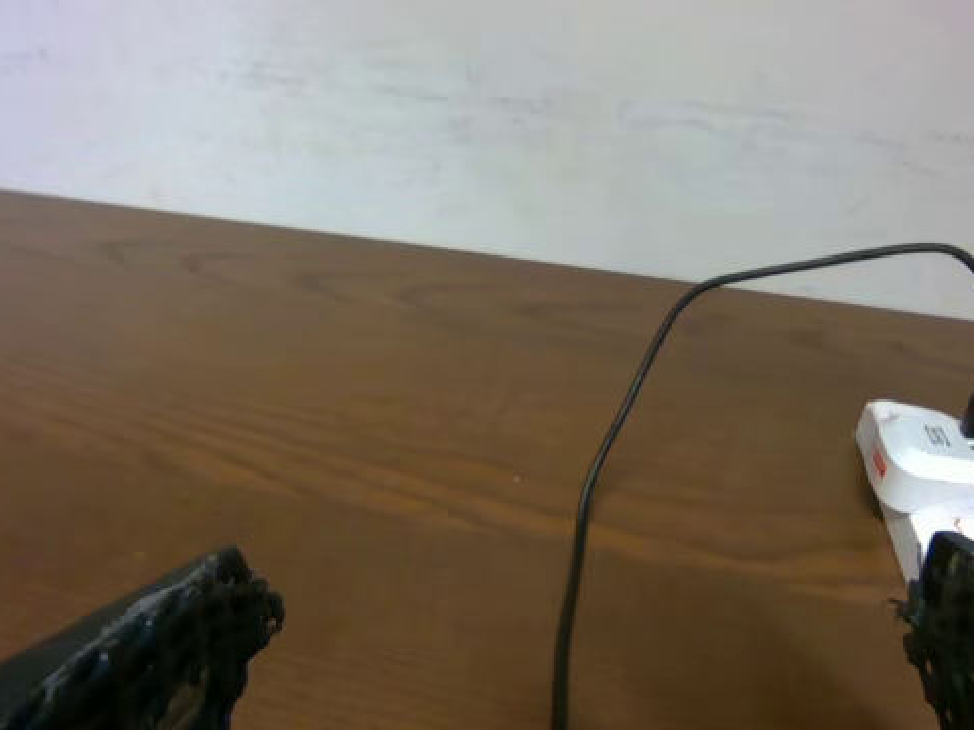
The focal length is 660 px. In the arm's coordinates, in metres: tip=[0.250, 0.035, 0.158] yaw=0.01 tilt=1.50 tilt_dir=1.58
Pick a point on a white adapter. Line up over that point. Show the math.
White adapter: pixel (950, 479)
Going straight down, the gripper lands: below the image
Gap right in the image ≈ 0.186 m
Gap up in the image ≈ 0.183 m
Image right, in the arm's axes = (cos(yaw), sin(yaw)) = (cos(0.01), sin(0.01)) = (1.000, 0.010)
Image up, in the arm's axes = (-sin(yaw), cos(yaw)) = (-0.010, 1.000)
Move = gap right × image right + gap up × image up = 0.186 × (1.000, 0.010) + 0.183 × (-0.010, 1.000) = (0.184, 0.185) m
Target = tip + move = (0.250, 0.035) + (0.184, 0.185) = (0.434, 0.220) m
Distance to move = √(0.184² + 0.185²) = 0.261 m
Lined up before the move (within 0.02 m)? 0.261 ≥ 0.02, so no
